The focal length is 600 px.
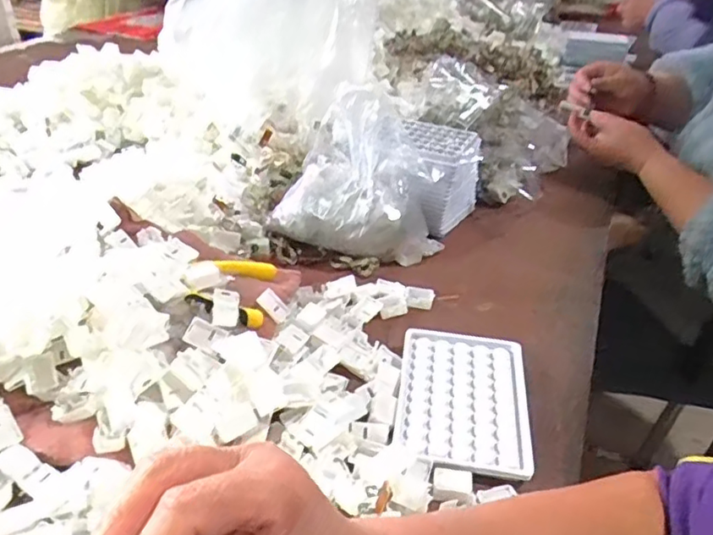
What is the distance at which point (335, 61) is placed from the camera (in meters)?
0.767

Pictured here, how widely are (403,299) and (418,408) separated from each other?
0.130 m

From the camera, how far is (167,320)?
440 millimetres

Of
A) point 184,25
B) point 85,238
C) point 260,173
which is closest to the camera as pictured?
point 85,238

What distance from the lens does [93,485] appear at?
0.362m

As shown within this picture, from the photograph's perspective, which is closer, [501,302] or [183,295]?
[183,295]

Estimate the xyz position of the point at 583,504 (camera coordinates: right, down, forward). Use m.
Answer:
(0.124, 0.129, 0.328)

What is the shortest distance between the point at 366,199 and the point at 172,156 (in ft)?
1.009

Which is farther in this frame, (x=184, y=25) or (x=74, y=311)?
(x=184, y=25)

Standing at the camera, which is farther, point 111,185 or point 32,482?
point 111,185

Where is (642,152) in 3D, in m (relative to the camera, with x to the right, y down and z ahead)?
(0.377, -0.151, 0.791)

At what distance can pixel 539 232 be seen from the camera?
674mm

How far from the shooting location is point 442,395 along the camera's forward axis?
1.494 ft

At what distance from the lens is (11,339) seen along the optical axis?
0.396 meters

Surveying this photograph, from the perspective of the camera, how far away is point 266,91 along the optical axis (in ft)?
2.598

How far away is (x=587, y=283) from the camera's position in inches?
23.69

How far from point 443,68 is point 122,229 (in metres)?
0.400

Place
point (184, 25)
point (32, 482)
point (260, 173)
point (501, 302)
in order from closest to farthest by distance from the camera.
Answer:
1. point (32, 482)
2. point (501, 302)
3. point (260, 173)
4. point (184, 25)

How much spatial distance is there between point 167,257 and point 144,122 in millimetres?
406

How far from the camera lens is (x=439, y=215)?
2.167 feet

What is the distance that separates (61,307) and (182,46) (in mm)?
500

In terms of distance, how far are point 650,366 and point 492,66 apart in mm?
551

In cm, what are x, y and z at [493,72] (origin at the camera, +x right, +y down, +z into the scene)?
(23.8, -33.8, 104.1)
